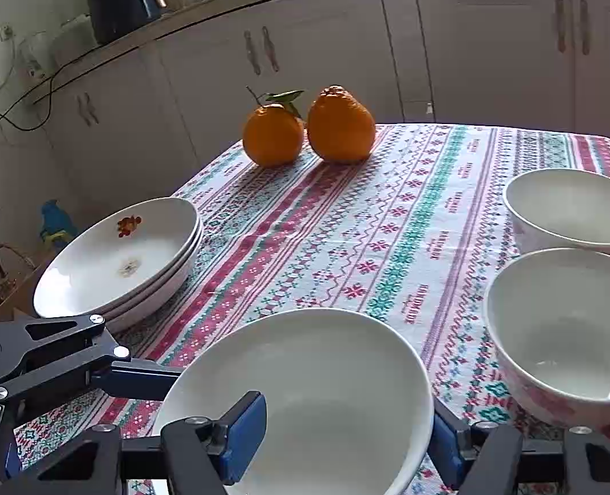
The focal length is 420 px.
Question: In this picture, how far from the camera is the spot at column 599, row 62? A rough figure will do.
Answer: 0.79 metres

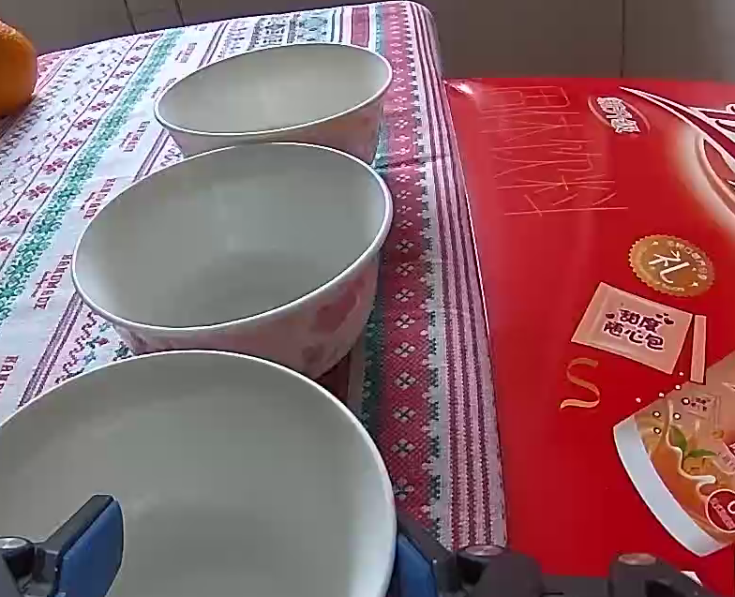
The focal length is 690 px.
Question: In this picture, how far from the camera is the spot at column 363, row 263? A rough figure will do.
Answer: 0.20 metres

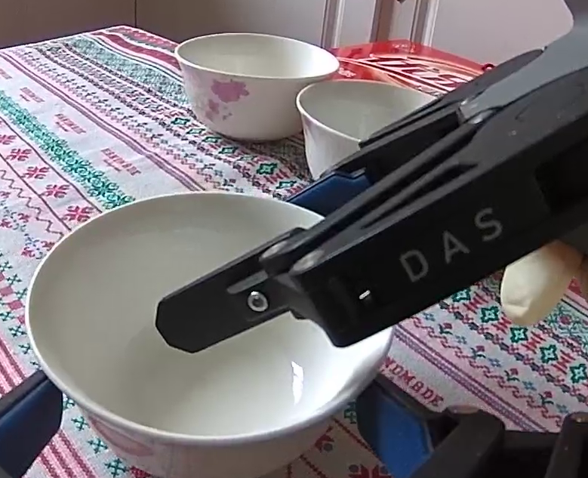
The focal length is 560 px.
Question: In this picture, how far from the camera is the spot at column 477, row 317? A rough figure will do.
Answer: 0.26 metres

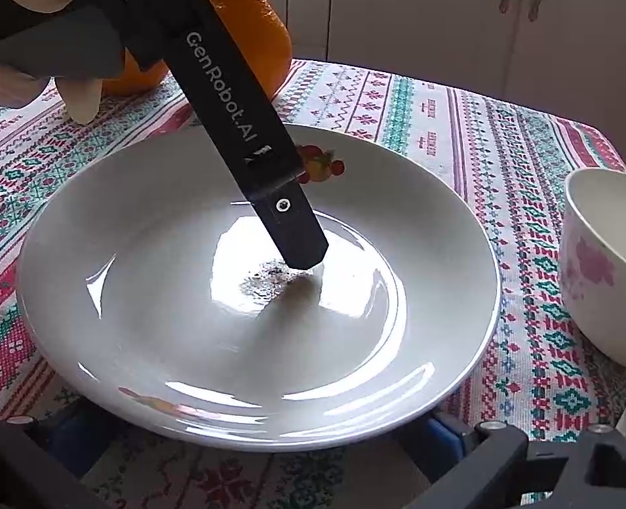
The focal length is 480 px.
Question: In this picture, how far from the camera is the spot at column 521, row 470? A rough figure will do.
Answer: 0.08 metres

